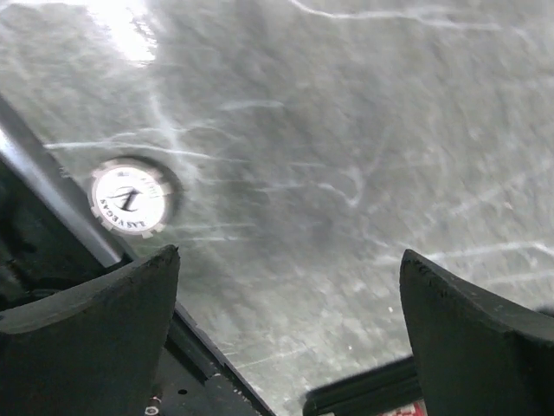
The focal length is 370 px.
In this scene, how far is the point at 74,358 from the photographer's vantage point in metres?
0.083

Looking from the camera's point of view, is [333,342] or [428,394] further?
[333,342]

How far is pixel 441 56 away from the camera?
6.23 inches

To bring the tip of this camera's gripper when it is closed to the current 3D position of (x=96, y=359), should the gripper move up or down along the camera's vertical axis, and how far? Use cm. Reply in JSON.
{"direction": "down", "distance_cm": 1.7}

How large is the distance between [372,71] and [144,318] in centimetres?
13.2

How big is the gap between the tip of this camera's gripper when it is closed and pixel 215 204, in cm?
6.0

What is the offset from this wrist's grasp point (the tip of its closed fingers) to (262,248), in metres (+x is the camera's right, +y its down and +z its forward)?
(-0.013, 0.004, 0.061)

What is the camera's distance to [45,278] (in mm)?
197

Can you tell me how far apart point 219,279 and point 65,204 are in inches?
3.45

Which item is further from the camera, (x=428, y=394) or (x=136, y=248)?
(x=136, y=248)

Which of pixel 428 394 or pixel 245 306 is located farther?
pixel 245 306

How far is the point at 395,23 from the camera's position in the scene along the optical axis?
15.0 centimetres

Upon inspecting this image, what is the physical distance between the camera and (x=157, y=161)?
178 millimetres

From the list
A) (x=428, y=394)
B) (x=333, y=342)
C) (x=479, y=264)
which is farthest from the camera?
(x=333, y=342)

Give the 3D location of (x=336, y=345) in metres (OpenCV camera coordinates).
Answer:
(0.042, 0.098, 0.263)

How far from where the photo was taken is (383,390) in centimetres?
26.9

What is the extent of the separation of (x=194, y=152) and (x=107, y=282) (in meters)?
0.086

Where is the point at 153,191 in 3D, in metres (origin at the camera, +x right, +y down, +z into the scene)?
(-0.059, -0.008, 0.186)

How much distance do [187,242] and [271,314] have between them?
75mm

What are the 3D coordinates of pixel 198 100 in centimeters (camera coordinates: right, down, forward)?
(-3.3, -4.6, 16.3)

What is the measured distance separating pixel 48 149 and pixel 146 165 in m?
0.041

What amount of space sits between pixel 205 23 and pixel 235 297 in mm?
150

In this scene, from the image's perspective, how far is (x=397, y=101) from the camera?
0.553 ft

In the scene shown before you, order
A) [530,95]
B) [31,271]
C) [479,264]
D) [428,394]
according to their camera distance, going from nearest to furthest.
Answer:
[428,394] → [530,95] → [31,271] → [479,264]

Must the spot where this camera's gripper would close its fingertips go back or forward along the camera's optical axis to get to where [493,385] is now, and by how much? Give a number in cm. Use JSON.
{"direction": "back", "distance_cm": 7.6}

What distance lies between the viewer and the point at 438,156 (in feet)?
0.608

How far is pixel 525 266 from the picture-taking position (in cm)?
23.4
